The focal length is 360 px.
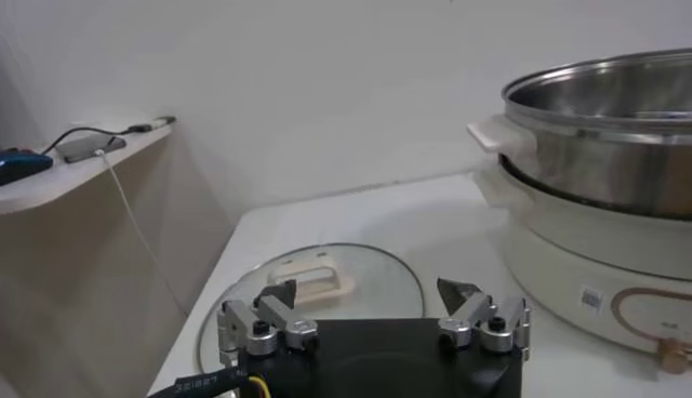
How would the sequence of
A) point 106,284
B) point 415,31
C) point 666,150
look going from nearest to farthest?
point 666,150 → point 415,31 → point 106,284

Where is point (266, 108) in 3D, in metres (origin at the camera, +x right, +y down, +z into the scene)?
(-0.160, -0.181, 0.685)

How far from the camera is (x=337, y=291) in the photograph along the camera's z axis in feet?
1.42

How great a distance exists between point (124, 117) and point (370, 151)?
0.49 metres

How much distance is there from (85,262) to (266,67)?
2.055ft

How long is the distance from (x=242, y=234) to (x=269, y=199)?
0.389 feet

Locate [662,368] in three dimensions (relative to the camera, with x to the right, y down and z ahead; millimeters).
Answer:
(270, 143, 304)

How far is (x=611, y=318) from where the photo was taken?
0.31 metres

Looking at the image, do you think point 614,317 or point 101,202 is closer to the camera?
point 614,317

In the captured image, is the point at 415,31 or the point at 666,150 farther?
the point at 415,31

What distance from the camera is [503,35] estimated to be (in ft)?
2.08

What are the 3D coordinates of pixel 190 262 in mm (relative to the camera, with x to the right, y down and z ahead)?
(-371, 140, 828)

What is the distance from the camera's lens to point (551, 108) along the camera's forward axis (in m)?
0.45

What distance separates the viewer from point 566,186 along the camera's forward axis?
300 millimetres

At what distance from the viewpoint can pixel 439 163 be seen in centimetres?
73.8

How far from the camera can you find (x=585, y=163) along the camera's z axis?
276 millimetres

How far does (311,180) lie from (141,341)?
2.134ft

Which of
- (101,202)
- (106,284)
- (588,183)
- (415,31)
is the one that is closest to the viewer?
(588,183)

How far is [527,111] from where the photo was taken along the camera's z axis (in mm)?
312

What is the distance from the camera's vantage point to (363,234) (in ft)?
1.96

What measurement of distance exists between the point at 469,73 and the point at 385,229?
33.7 cm

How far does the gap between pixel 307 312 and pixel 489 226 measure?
12.07 inches

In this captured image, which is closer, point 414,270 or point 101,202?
point 414,270
